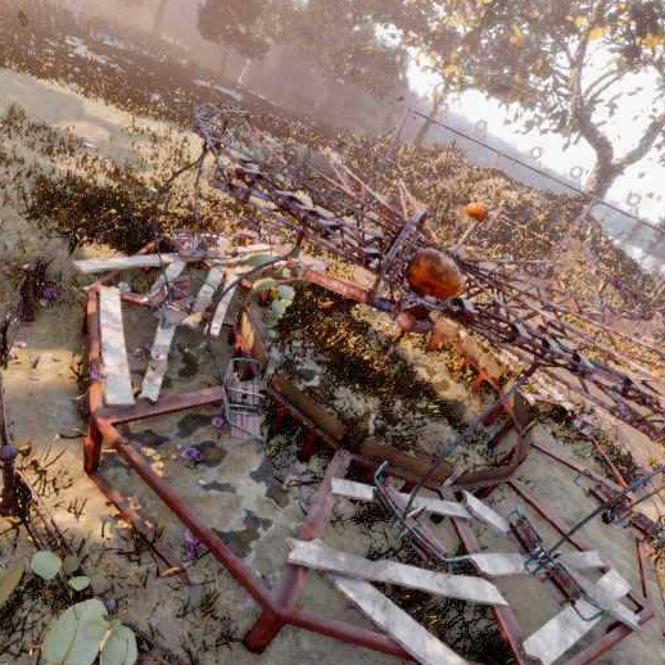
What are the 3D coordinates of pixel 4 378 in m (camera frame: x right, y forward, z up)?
(-5.05, 6.05, -0.71)

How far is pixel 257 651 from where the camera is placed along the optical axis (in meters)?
4.39

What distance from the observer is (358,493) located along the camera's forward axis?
5.74m

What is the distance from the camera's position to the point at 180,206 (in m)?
13.2

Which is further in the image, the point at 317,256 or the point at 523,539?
the point at 317,256

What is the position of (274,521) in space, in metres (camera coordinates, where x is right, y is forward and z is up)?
(-0.85, 5.79, -2.76)

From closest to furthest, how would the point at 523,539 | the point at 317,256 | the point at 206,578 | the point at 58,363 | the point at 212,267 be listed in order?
the point at 206,578 < the point at 523,539 < the point at 58,363 < the point at 212,267 < the point at 317,256

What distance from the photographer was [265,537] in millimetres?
5540

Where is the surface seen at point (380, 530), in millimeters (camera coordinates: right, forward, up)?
(820, 6955, -3433)

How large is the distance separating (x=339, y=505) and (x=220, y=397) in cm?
264

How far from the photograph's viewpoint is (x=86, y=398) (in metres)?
6.34

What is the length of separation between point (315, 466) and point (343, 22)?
6382cm

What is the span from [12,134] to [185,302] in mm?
10080

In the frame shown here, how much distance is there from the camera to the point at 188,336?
8.79 m

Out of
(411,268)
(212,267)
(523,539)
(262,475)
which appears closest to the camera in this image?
(411,268)

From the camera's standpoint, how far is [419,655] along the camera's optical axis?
13.9 feet

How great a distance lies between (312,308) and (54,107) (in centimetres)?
1350

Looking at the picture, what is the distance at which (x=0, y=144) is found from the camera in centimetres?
1074

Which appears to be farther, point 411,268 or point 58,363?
point 58,363

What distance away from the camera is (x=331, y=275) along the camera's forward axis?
11.4 meters

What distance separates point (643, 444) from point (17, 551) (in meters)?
16.4

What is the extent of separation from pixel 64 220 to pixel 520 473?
11.9 m

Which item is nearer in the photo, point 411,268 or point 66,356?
point 411,268
